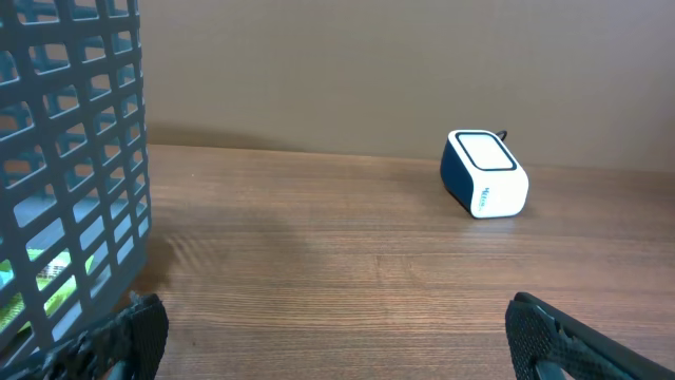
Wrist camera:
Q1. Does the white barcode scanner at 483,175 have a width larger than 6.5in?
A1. No.

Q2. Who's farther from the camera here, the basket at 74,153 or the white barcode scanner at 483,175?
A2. The white barcode scanner.

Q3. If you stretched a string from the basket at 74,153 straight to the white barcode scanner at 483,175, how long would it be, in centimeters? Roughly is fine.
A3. Approx. 44cm.

